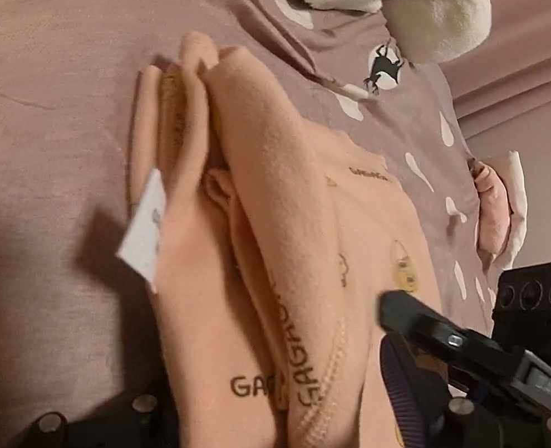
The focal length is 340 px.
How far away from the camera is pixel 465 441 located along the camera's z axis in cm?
5.3

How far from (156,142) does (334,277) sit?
7.4cm

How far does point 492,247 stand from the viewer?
0.710 m

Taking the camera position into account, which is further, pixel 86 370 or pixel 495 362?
pixel 495 362

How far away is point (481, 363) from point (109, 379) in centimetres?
13.9

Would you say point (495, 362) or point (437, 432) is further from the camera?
point (495, 362)

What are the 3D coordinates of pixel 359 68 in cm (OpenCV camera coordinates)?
(10.0, -19.9, 39.0)

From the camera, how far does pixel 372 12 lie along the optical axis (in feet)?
1.228

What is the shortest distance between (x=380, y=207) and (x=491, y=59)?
4.962 feet

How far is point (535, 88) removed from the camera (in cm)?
120.8

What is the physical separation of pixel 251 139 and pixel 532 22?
160.0 centimetres

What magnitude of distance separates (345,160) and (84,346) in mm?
151

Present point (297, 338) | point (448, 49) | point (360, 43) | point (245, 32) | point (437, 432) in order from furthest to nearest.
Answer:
point (448, 49), point (360, 43), point (245, 32), point (297, 338), point (437, 432)

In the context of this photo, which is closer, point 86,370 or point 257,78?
point 86,370

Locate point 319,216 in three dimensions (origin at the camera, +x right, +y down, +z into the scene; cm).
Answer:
(1.2, -0.2, 9.0)

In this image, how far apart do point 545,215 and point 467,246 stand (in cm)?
93.0

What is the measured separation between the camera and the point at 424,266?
17.6cm

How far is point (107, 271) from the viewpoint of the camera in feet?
0.269

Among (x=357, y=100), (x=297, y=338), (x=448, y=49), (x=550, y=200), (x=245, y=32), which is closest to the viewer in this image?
(x=297, y=338)

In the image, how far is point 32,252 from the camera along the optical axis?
0.220 feet

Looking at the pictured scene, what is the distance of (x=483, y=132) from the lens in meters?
1.490

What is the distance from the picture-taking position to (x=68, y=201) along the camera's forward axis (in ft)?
0.262

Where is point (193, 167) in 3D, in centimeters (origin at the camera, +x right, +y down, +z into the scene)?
(-2.5, -1.7, 10.1)
